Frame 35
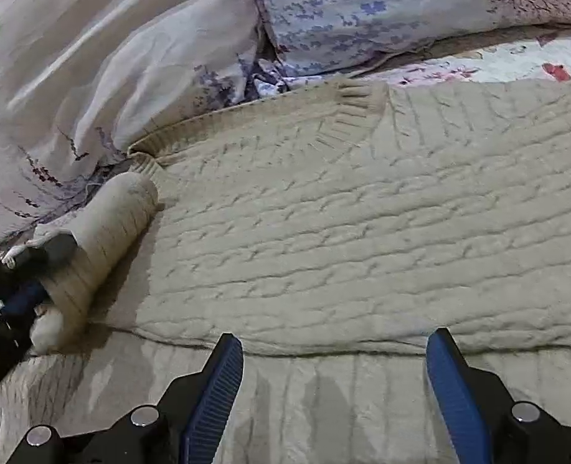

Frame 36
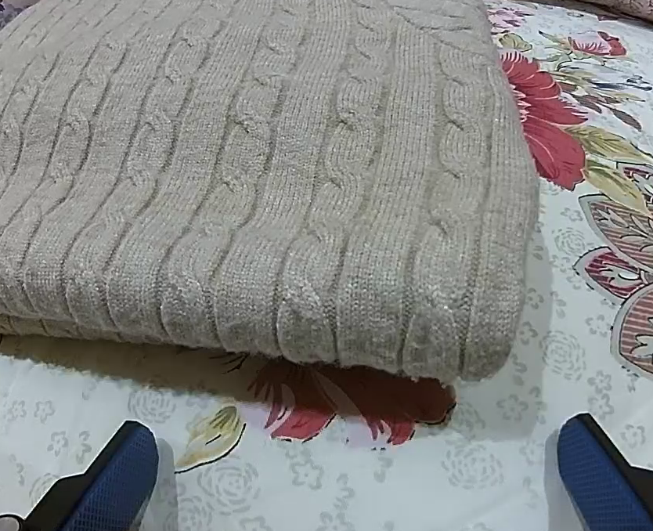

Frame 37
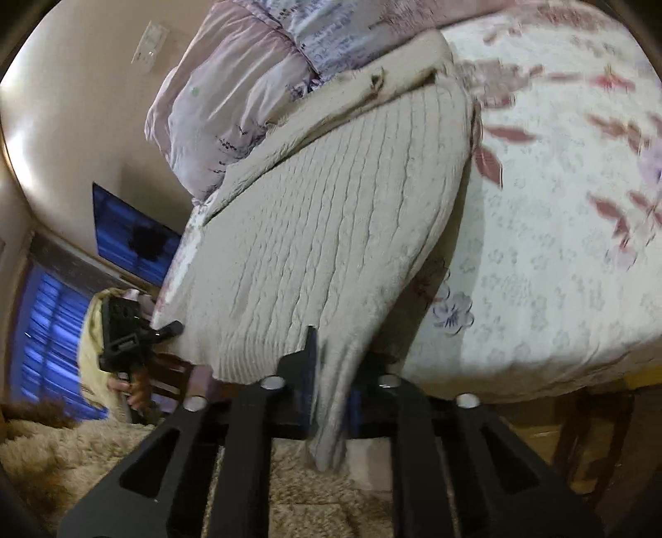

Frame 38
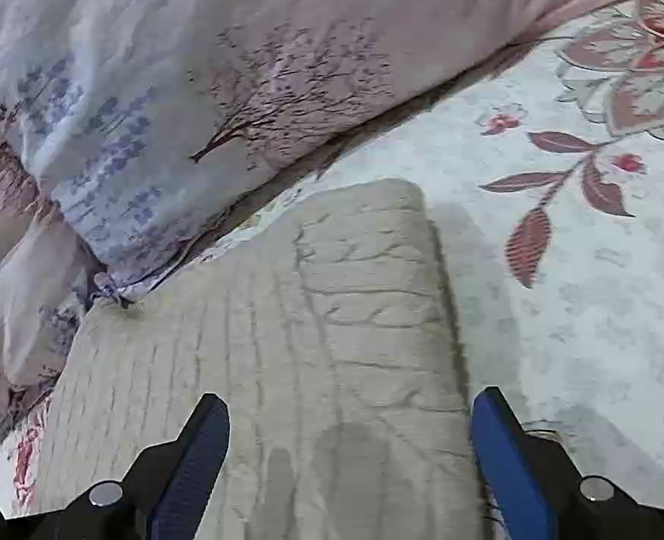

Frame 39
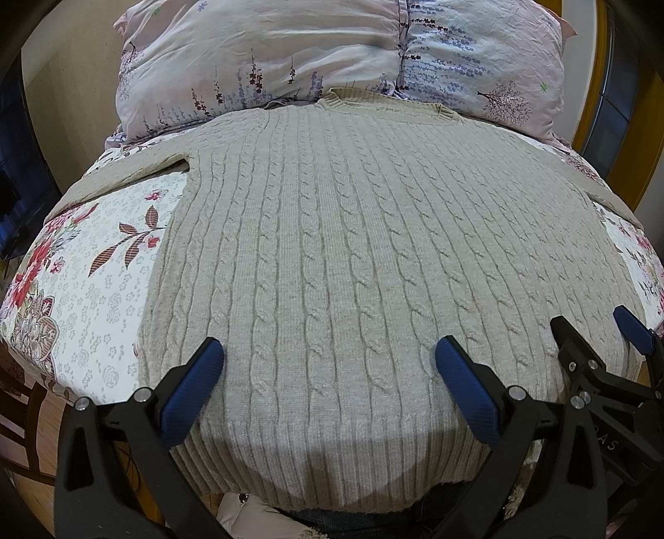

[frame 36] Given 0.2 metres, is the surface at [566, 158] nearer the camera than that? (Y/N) Y
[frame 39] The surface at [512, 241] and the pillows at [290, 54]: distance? 0.374 metres
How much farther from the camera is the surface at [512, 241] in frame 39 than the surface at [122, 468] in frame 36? 0.069 metres
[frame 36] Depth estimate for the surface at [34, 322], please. 0.119 metres
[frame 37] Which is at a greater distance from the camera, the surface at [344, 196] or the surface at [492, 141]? the surface at [344, 196]
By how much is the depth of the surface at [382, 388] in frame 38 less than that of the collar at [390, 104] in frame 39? 0.208 metres
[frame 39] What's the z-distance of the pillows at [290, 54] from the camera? 0.272 metres
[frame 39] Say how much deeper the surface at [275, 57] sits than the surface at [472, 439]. 0.188 metres
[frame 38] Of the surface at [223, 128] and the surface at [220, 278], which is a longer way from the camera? the surface at [223, 128]
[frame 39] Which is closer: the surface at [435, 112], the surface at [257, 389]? the surface at [257, 389]
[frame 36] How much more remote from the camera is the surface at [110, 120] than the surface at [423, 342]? 0.043 metres
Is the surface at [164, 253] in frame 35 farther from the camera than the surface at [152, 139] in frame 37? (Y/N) N
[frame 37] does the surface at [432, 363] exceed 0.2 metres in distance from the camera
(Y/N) N
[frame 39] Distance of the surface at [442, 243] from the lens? 0.153 metres
